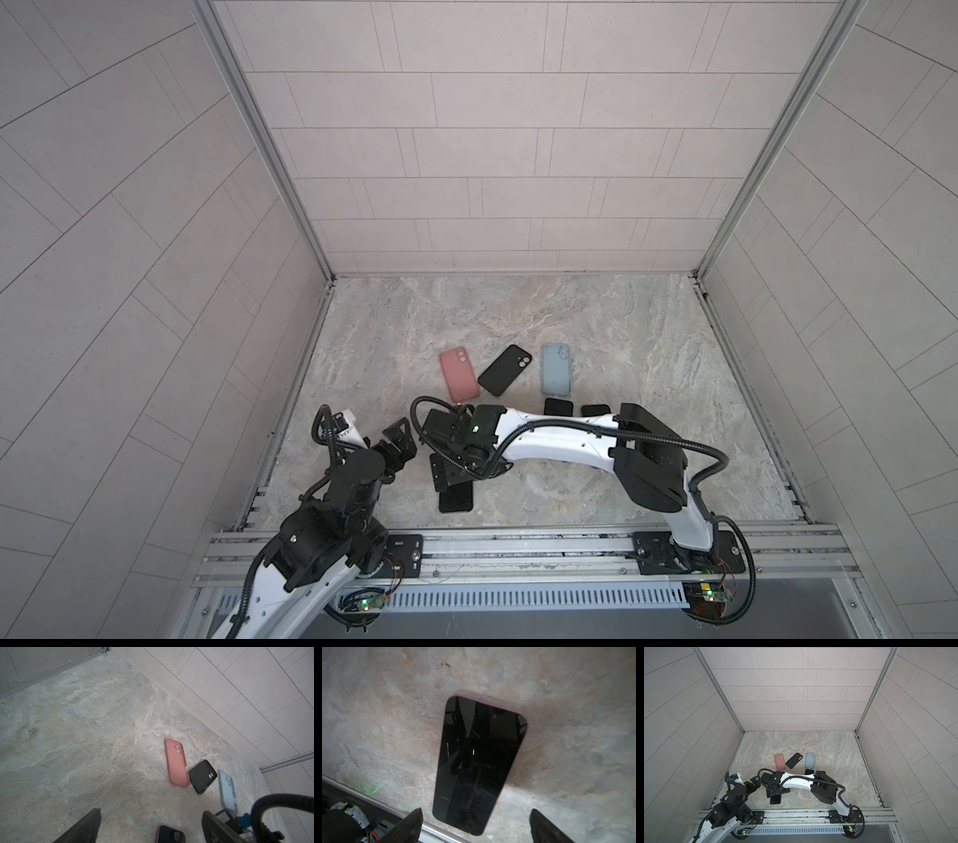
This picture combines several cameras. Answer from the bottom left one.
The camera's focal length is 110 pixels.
Along the gripper's axis, how far is the phone near [169, 834] ahead of the jaws, in m?
Roughly 0.076 m ahead of the tips.
How much up-down offset separates the phone near [169, 834] from the TCP's approach line in the tool frame, in m?
Move 0.172 m down.
From the wrist camera view, is the phone near [169, 834] on the gripper's left side? Yes or no?
no
